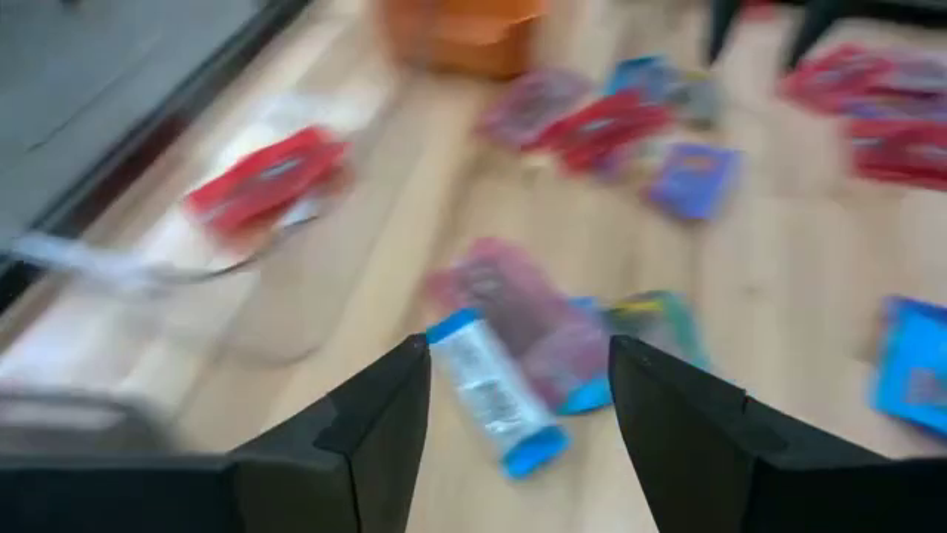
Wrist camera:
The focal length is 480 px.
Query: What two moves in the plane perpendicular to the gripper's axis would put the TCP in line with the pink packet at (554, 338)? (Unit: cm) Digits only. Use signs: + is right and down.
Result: (+3.3, +7.5)
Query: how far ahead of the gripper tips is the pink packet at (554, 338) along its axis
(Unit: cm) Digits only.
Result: 14.9
